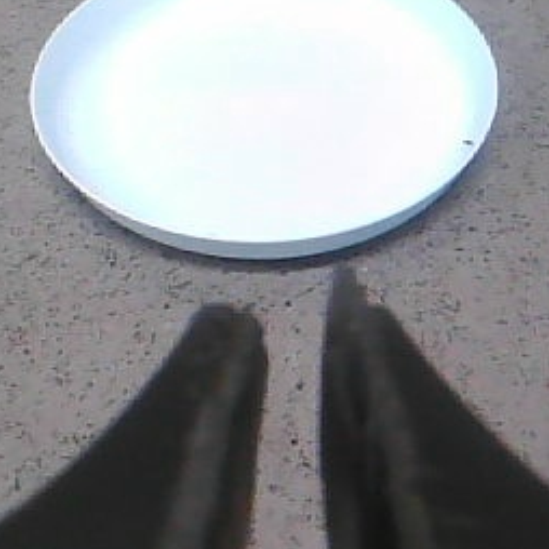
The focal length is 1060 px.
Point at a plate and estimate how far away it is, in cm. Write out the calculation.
Location: (247, 102)
Edges: (31, 101), (496, 101)
Span in pixels = 496 - 31 = 465 px
Physical span: about 18.0 cm
Depth = focal length * physical span / span in pixels = 1060 * 18.0 / 465 = 41.0 cm
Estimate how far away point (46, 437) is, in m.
0.322
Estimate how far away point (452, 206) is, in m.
0.395
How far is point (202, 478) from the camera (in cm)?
8.0
